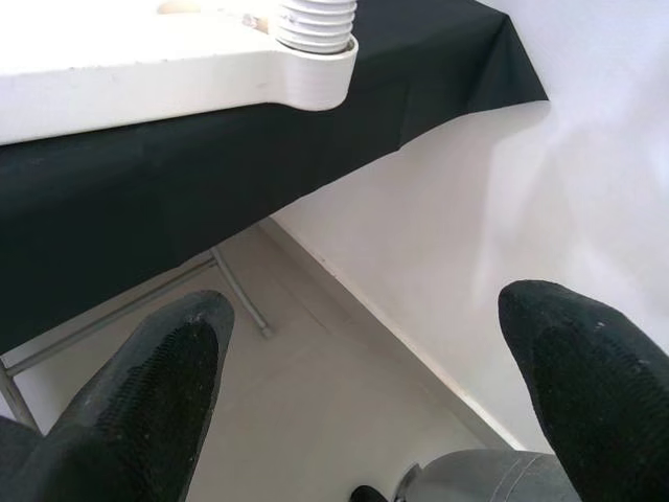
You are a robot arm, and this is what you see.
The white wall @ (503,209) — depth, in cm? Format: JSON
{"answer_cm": 59.8}
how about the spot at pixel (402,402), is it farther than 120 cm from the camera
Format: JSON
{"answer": false}
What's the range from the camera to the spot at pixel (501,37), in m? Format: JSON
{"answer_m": 0.482}
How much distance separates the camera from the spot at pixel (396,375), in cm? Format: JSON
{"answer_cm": 89.6}
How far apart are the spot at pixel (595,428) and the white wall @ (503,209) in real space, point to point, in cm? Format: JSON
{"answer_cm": 57.0}
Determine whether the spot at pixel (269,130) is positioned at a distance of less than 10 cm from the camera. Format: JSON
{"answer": false}
